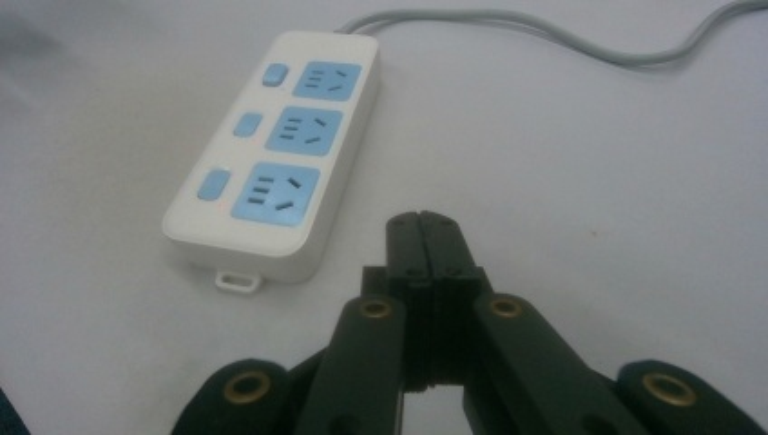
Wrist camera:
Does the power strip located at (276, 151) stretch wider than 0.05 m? yes
